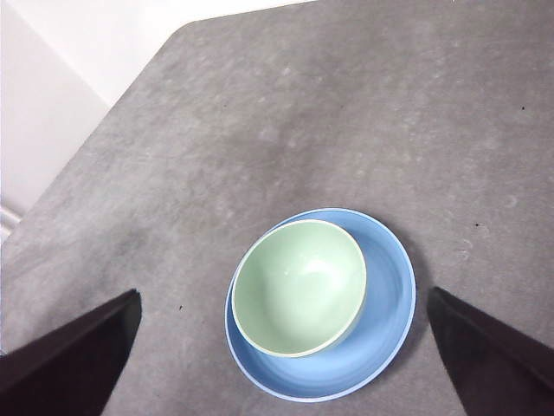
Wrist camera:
- i need the depth for the surface at 81,101
- 1325 mm
- Find a bowl. Give the pixel, then the depth in mm.
- 298,287, 426 mm
